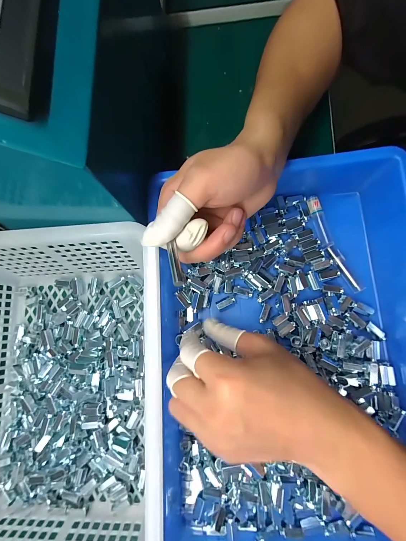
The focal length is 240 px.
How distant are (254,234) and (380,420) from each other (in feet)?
0.719

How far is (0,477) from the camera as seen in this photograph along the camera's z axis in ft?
0.803

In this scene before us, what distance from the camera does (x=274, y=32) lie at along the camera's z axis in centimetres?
24.1

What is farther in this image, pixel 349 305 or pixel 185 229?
pixel 349 305

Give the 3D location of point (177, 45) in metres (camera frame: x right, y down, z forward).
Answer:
(-0.039, -0.351, 0.377)

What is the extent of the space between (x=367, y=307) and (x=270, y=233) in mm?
126

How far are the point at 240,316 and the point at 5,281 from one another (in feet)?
0.926

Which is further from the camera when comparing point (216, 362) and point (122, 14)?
point (122, 14)

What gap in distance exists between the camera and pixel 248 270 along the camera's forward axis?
257mm

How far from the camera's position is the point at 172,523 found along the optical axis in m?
0.236

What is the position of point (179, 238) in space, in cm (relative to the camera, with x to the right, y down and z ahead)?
(-1.6, -2.3, 17.2)

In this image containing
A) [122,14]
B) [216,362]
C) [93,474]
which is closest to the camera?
[216,362]

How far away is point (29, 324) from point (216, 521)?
29.2 cm

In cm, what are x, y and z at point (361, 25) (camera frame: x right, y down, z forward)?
(14.1, -21.7, 21.7)

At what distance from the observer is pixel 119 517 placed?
0.783 feet

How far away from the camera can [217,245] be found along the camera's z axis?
0.178m

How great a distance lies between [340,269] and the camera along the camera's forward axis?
25.9 centimetres

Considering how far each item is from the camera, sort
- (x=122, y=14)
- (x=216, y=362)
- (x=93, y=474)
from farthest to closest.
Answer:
(x=122, y=14), (x=93, y=474), (x=216, y=362)

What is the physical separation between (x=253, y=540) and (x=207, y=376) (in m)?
0.192

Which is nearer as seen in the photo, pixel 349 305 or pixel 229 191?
pixel 229 191

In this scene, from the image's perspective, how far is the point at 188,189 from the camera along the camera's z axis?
15.6cm

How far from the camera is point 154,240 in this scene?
0.169 meters

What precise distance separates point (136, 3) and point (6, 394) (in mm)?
647
